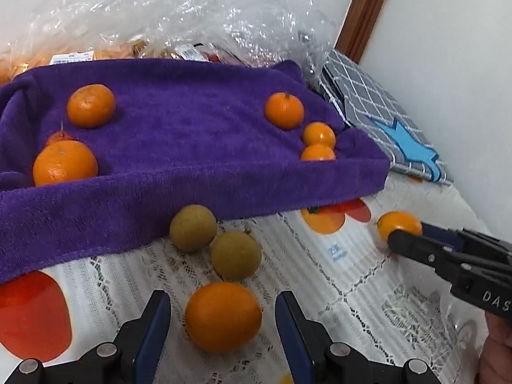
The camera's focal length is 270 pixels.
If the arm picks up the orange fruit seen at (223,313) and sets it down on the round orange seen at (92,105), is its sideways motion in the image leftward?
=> yes
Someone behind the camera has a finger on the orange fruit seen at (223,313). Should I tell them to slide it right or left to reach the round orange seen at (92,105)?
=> left
